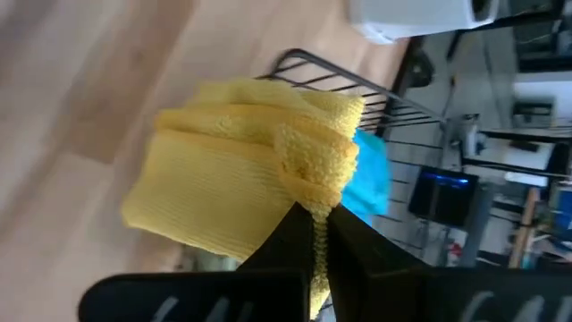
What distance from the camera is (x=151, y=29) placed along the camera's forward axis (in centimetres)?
21.7

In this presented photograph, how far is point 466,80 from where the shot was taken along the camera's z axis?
3142 millimetres

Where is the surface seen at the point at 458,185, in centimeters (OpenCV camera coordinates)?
(156.6, 21.7, 270.5)

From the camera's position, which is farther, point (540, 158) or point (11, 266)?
point (540, 158)

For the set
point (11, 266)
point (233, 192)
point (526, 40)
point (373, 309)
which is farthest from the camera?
point (526, 40)

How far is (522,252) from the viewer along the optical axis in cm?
242.7

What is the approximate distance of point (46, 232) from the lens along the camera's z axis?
0.19 meters

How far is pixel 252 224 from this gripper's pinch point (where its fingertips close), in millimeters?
26

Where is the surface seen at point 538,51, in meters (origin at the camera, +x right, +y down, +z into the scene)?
(3.148, -1.418, 3.670)

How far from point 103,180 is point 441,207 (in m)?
2.99

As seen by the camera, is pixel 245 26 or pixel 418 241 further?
pixel 418 241

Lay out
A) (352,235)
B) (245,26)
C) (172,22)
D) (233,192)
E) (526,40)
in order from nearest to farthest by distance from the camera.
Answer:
(352,235)
(233,192)
(172,22)
(245,26)
(526,40)

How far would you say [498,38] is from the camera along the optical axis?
360.8 cm

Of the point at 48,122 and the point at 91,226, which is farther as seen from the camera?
the point at 91,226

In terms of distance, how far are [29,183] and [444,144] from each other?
11.317 ft

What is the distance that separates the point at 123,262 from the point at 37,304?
5.5 centimetres

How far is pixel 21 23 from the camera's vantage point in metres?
0.17

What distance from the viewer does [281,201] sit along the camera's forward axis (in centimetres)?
10.9

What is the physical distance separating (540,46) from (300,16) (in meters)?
4.74

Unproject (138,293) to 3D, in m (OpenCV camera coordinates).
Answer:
(-0.019, 0.016, 0.035)

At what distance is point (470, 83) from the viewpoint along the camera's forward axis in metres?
3.25

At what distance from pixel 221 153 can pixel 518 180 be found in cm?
373.1

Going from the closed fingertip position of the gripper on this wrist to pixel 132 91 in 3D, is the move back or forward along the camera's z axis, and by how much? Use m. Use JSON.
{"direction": "forward", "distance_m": 0.107}

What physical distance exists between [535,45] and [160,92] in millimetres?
4899

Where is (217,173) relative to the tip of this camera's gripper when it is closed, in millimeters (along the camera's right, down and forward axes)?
(-42, -14, 13)

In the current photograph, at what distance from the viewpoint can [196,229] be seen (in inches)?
4.71

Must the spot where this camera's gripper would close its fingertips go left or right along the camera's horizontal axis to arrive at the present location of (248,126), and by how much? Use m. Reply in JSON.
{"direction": "left", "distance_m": 0.028}
